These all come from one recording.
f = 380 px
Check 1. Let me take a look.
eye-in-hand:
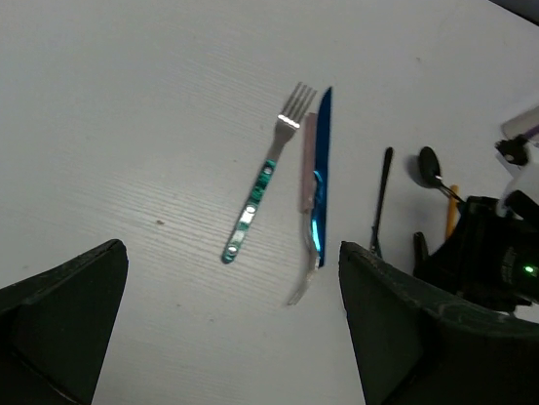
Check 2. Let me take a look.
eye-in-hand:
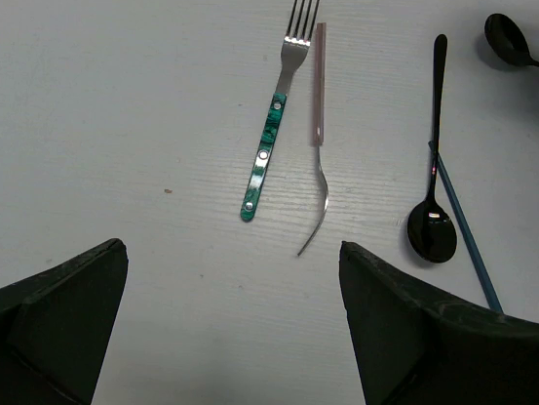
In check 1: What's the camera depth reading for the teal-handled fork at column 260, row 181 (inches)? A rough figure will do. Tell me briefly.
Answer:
16 inches.
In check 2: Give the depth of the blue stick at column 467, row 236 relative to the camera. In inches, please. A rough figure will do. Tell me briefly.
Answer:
Roughly 13 inches.
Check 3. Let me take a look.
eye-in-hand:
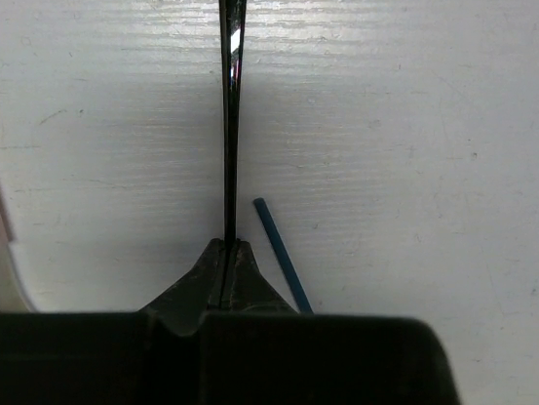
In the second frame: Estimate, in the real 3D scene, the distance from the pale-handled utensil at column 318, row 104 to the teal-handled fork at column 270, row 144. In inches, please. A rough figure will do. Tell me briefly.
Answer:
They're about 2 inches apart.
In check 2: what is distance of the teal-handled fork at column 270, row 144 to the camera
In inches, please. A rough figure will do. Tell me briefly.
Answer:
13 inches, roughly.
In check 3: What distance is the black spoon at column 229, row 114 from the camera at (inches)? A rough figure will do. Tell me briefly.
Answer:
Its depth is about 5 inches.
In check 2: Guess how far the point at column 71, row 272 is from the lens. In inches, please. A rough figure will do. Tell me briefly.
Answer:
The camera is 4 inches from the point at column 71, row 272.
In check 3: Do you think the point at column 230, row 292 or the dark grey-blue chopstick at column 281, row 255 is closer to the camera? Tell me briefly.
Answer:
The closer one is the point at column 230, row 292.
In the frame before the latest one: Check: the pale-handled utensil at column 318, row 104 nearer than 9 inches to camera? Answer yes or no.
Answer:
no
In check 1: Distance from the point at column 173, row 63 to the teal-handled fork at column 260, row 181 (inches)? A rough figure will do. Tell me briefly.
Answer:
Straight line: 6 inches.
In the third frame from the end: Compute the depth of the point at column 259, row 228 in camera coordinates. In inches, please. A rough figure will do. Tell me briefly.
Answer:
15 inches.
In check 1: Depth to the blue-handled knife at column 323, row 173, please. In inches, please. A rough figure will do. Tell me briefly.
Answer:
Depth: 17 inches.
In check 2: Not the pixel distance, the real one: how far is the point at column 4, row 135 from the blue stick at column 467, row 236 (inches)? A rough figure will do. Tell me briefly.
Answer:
Best guess: 17 inches.
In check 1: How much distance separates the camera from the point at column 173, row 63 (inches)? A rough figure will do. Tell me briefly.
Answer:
Its depth is about 16 inches.
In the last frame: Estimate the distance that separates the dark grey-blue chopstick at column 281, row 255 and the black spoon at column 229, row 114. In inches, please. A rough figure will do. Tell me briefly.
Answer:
Estimated: 2 inches.
